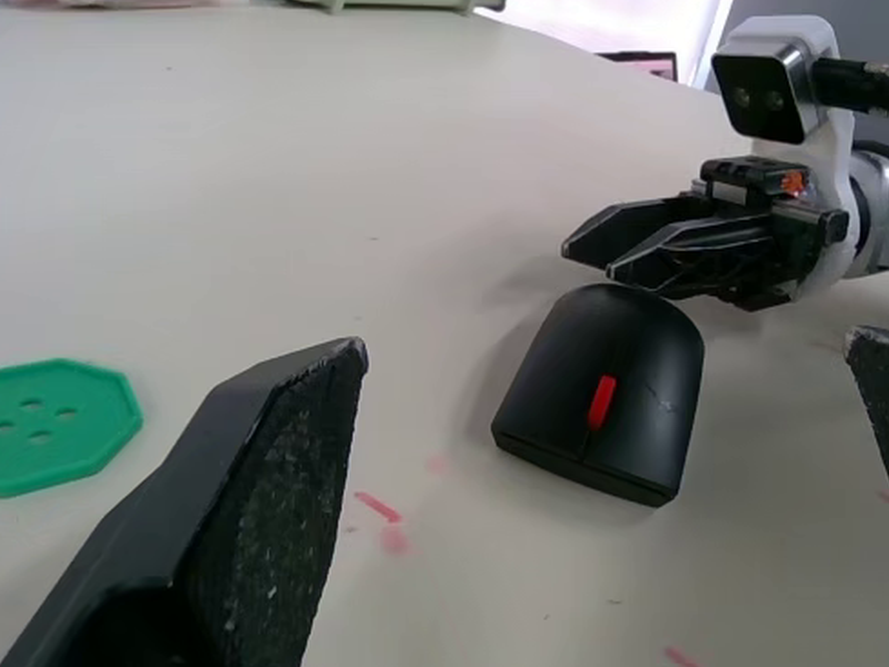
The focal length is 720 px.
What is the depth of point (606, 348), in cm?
23.7
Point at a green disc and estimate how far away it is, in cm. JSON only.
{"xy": [44, 422], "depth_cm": 18.7}
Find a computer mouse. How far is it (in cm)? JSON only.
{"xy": [599, 404], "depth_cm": 21.3}
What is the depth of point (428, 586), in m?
0.174
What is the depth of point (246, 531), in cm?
6.4
